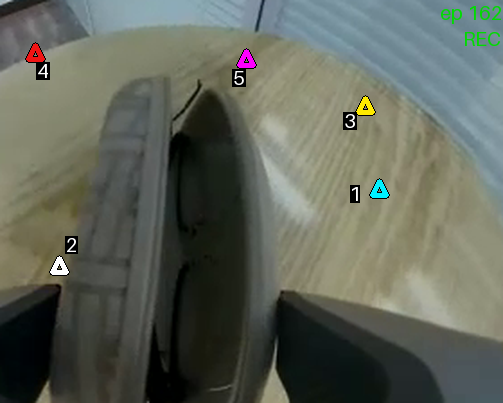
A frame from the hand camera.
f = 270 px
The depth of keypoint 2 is 0.132 m.
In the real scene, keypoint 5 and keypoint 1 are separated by 0.175 m, point to point.
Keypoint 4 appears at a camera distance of 1.160 m.
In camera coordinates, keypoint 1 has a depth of 0.216 m.
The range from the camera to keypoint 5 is 0.260 m.
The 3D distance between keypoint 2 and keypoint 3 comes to 0.291 m.
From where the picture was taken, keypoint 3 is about 0.262 m away.
